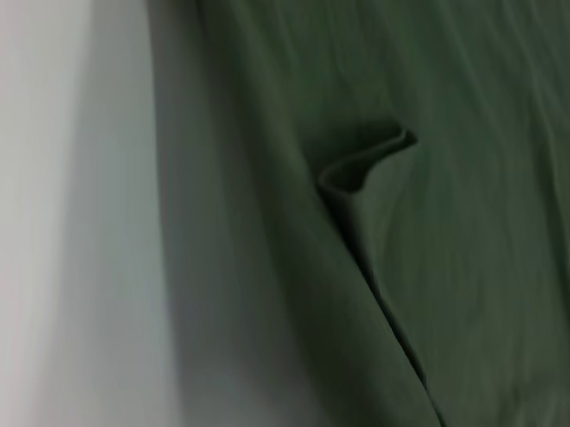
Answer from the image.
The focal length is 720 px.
> Which object lies further away from the lens, the point at <26, 225> or the point at <233, 256>?
Of the point at <26, 225> and the point at <233, 256>, the one sitting further away is the point at <233, 256>.
> Please report the distance between the lens and the point at <11, 401>. A rough figure will do.
From the viewpoint of this photo, the point at <11, 401> is 179 mm away.
> Work out how far the point at <50, 381> is from the camera's viewpoint. A rough figure will do.
The point at <50, 381> sits 187 mm from the camera.
